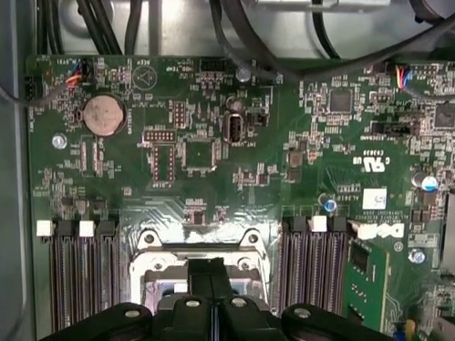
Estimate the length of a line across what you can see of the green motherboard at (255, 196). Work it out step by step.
Real span: about 22.6 cm
Edges: (31, 195), (447, 197)
Apparent span = sqrt((447 - 31)^2 + (197 - 195)^2) = 416 px
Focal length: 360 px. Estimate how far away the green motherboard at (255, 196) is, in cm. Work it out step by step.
Distance = focal length * real span / apparent span = 360 * 22.6 / 416 = 19.6 cm
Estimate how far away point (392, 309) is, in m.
0.204
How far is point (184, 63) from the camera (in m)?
0.185
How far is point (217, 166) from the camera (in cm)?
19.1
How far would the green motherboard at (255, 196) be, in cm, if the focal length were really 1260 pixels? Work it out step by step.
Distance = focal length * real span / apparent span = 1260 * 22.6 / 416 = 68.5 cm
